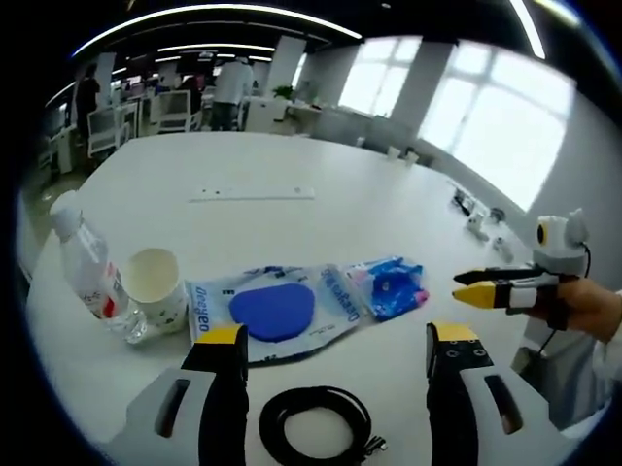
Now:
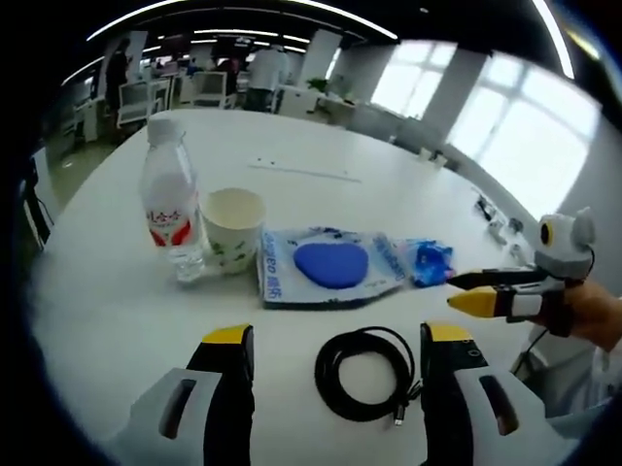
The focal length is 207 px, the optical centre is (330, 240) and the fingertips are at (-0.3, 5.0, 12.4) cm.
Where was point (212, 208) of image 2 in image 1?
[131, 276]
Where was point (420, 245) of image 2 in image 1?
[381, 269]
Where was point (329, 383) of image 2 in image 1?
[276, 441]
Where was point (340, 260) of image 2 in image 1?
[281, 306]
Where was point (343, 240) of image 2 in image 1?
[286, 280]
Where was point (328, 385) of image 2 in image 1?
[275, 443]
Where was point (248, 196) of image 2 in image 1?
[163, 257]
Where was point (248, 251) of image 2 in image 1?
[174, 315]
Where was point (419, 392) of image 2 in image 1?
[380, 443]
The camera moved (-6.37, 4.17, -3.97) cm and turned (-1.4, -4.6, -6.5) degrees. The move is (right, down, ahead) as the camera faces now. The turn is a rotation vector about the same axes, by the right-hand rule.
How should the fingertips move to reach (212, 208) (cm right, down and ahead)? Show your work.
Same point in image 1: (131, 276)
Lens distortion: too large to triangulate
Depth: about 19.4 cm
Right of the camera: about -12.8 cm
Down from the camera: about -3.4 cm
Offset = (right, down, depth) - fingertips = (-12.8, -3.4, 19.4) - (-0.3, 5.0, 12.4) = (-12.5, -8.4, 7.0) cm
Between the fingers? no
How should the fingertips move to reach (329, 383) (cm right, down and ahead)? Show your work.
Same point in image 1: (276, 441)
Lens distortion: too large to triangulate
Depth: about 16.6 cm
Right of the camera: about -0.2 cm
Down from the camera: about 14.0 cm
Offset = (right, down, depth) - fingertips = (-0.2, 14.0, 16.6) - (-0.3, 5.0, 12.4) = (0.1, 9.0, 4.2) cm
Between the fingers? no
